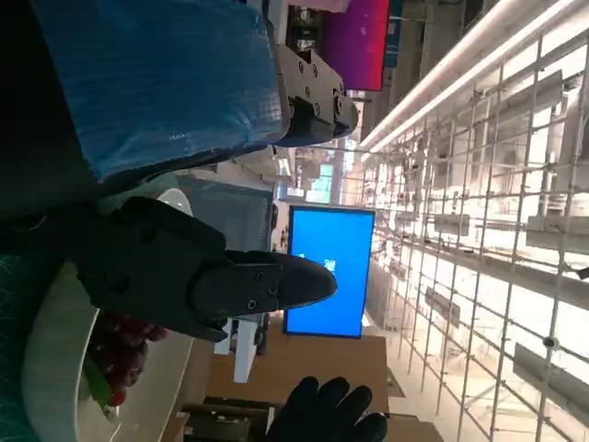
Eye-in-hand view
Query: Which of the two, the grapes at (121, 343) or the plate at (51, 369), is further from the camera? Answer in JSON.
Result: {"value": "grapes"}
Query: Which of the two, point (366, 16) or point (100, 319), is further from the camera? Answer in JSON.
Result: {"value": "point (366, 16)"}
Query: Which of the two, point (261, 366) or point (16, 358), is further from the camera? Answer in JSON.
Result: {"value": "point (261, 366)"}
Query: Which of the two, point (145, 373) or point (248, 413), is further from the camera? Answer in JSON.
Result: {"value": "point (248, 413)"}
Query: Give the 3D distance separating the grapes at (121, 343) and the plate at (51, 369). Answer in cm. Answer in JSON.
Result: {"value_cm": 9.7}
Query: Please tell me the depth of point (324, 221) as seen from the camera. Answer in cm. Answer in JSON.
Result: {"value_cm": 143.0}
